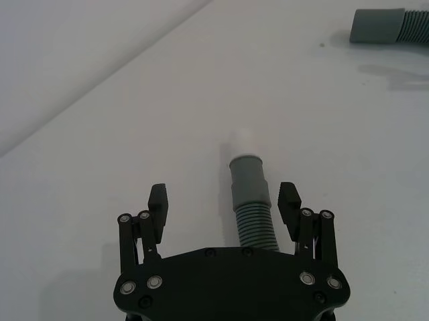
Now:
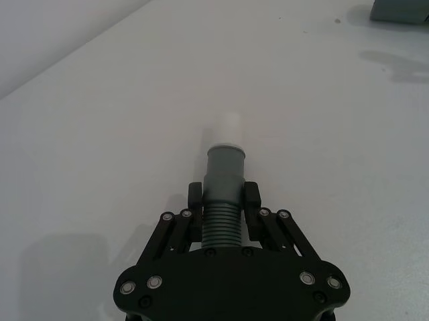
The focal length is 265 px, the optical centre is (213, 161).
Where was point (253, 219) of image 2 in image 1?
moved
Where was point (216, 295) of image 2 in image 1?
on the gripper
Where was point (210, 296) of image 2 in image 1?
on the gripper
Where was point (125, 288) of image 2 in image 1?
on the gripper
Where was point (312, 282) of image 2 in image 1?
on the gripper
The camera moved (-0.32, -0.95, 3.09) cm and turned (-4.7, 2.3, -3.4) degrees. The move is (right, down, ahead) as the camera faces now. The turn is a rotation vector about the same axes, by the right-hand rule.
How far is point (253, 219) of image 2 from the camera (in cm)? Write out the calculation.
Match in image 1: it moved, so can't triangulate
Estimated depth: about 14.0 cm
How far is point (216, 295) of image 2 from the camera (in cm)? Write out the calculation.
Match in image 1: it moves with the camera, so can't triangulate
Estimated depth: about 9.2 cm
